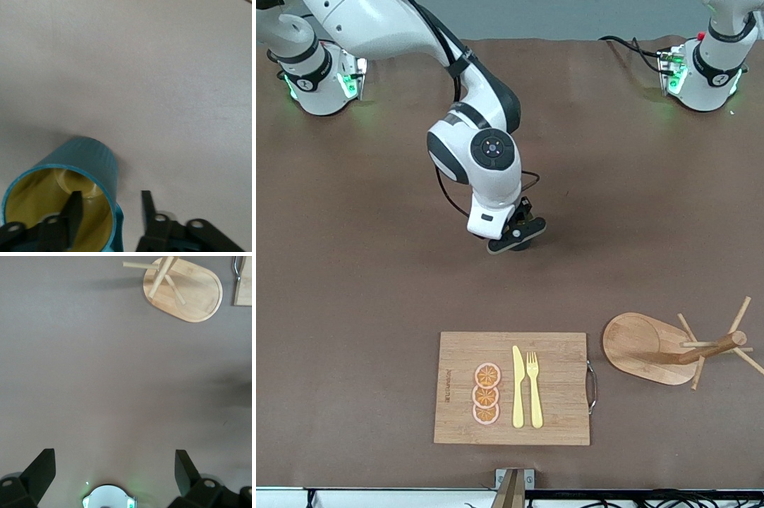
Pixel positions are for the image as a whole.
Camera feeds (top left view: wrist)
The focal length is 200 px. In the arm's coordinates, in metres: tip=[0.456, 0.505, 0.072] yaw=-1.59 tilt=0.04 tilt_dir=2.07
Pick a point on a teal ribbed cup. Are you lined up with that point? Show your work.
Teal ribbed cup: at (81, 163)
Where the gripper would land: (111, 200)
Error right in the picture: about -0.024 m
Error up in the picture: about 0.032 m
Picture right, in the arm's axes = (cos(yaw), sin(yaw)) = (cos(-1.59), sin(-1.59)) = (-0.019, -1.000)
Picture up, in the arm's axes = (-sin(yaw), cos(yaw)) = (1.000, -0.019)
Move = error right * picture right + error up * picture up = -0.024 * (-0.019, -1.000) + 0.032 * (1.000, -0.019) = (0.032, 0.023) m
Goal = tip + move = (0.456, 0.505) + (0.032, 0.023) = (0.488, 0.528) m
Distance to move = sqrt(0.032^2 + 0.023^2) = 0.039 m
Lined up (within 0.02 m)? 0.039 >= 0.02, so no
